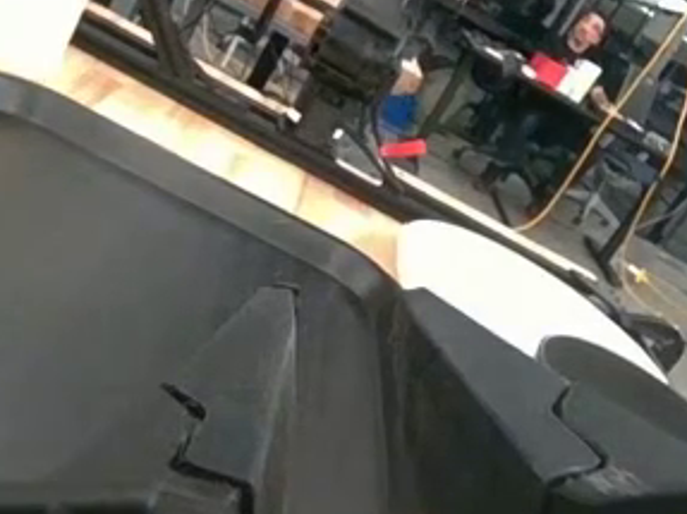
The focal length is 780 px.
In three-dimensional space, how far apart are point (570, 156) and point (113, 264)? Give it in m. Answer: approximately 4.52 m
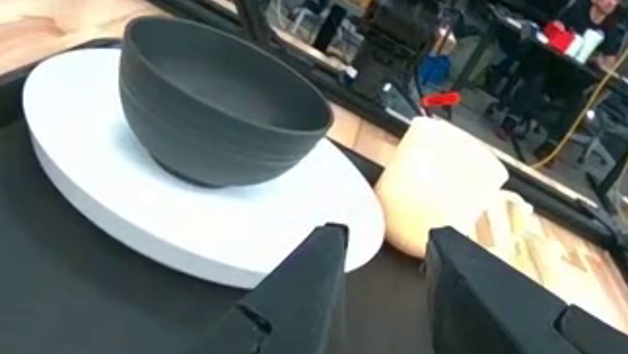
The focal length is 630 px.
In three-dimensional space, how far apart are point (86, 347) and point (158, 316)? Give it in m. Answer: approximately 0.04 m
